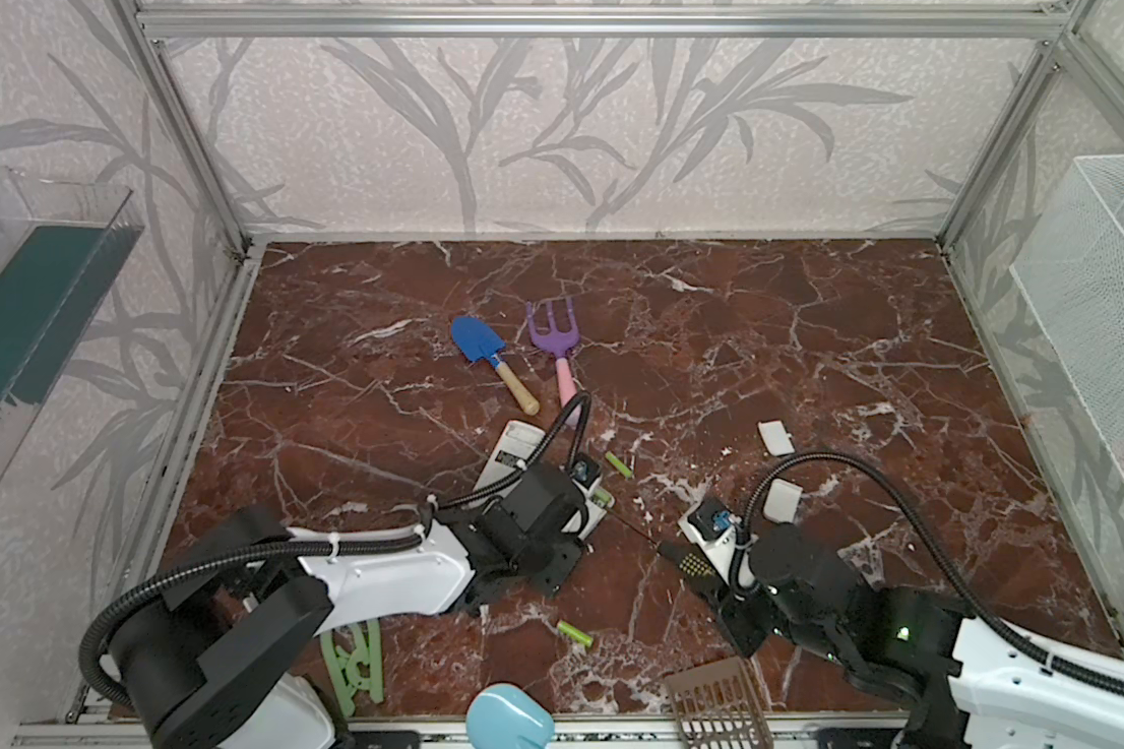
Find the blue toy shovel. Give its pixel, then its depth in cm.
(476, 339), 112.6 cm
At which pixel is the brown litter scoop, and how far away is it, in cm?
(722, 708), 79.7 cm
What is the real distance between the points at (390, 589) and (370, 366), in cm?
56.9
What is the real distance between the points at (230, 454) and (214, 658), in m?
0.60
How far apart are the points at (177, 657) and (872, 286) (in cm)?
106.8
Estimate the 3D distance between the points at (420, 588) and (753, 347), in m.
0.68
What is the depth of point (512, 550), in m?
0.70
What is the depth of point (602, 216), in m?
1.26
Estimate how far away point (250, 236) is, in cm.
128.0
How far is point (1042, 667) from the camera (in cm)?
52.6
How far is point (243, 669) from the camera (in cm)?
43.4
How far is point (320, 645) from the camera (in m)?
0.83
